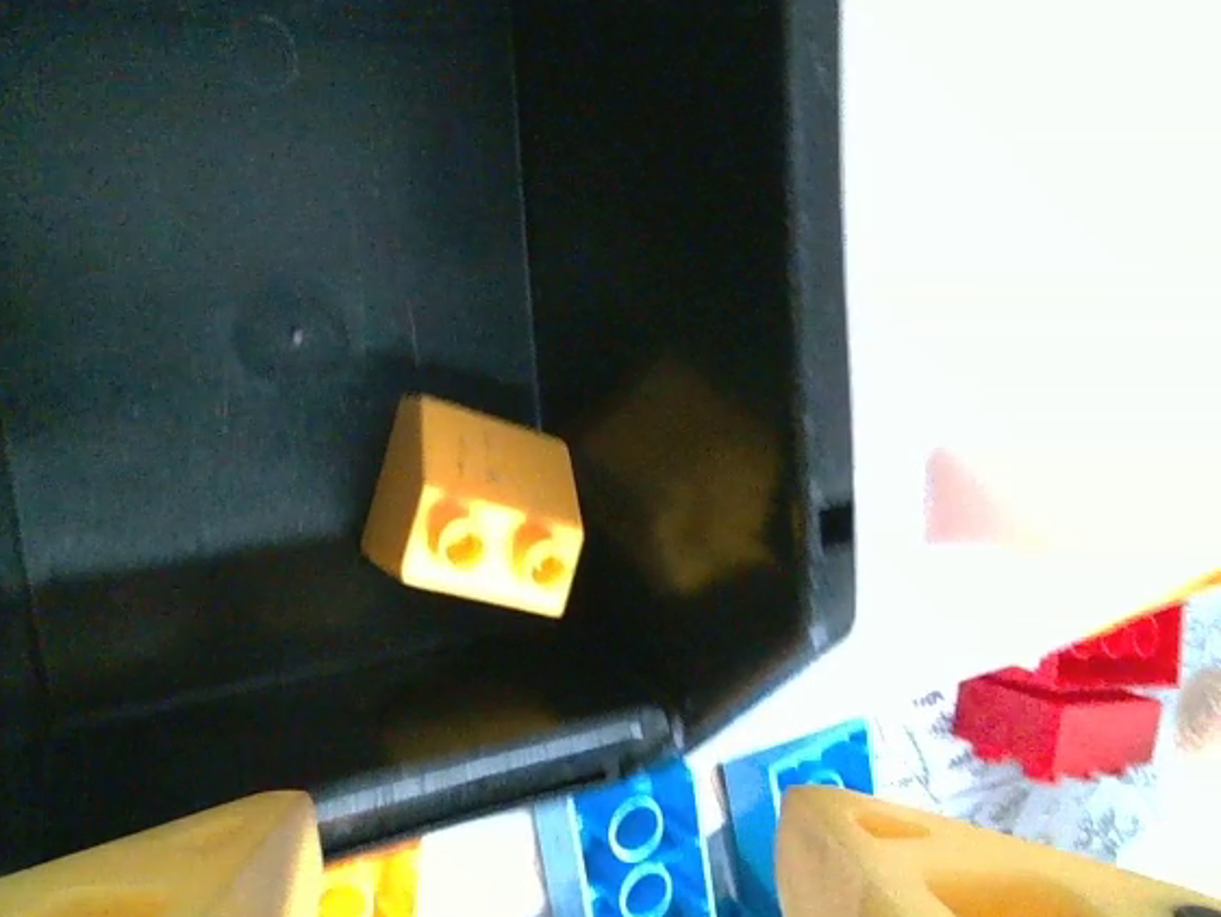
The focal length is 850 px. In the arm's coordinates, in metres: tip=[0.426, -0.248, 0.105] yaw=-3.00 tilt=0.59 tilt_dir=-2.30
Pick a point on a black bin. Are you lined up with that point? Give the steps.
Black bin: pixel (157, 211)
Going straight down, the gripper lands at: (379, 681)
Gap right in the picture ≈ -0.033 m
Gap up in the picture ≈ 0.083 m
Picture right, in the arm's axes = (cos(yaw), sin(yaw)) = (cos(-3.00), sin(-3.00)) = (-0.990, -0.141)
Picture up, in the arm's axes = (-sin(yaw), cos(yaw)) = (0.141, -0.990)
Move = gap right · picture right + gap up · picture up = -0.033 · (-0.990, -0.141) + 0.083 · (0.141, -0.990) = (0.044, -0.078) m
New position = tip + move = (0.426, -0.248) + (0.044, -0.078) = (0.470, -0.326) m
Length of the move = √(0.044² + (-0.078)²) = 0.090 m
Lined up (within 0.02 m)? 0.090 ≥ 0.02, so no
